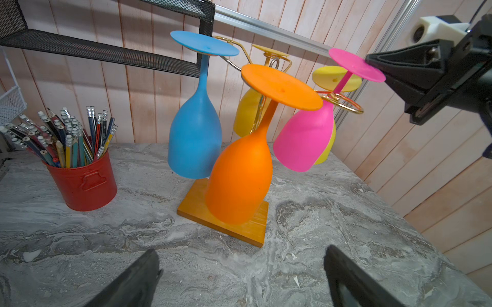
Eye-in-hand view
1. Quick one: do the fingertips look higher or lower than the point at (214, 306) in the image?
Higher.
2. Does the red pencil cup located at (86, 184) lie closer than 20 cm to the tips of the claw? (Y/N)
N.
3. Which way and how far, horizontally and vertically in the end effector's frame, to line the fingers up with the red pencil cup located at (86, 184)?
Left: 29.1 cm / down: 10.1 cm.
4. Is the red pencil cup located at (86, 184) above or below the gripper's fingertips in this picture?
Above.
